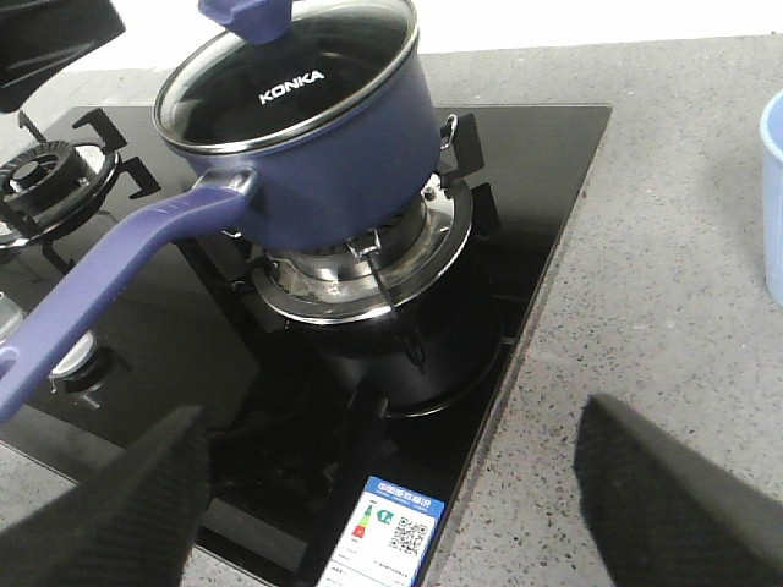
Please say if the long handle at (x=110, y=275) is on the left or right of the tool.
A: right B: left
B
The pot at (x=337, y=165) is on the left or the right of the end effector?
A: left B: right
A
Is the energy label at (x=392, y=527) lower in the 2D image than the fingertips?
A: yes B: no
A
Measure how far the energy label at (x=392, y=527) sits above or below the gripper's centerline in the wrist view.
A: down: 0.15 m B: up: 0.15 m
A
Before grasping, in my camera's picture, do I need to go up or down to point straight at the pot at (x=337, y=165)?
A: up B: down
A
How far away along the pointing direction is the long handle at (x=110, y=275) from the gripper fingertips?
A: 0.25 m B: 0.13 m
B
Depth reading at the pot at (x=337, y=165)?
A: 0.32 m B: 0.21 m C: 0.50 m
A
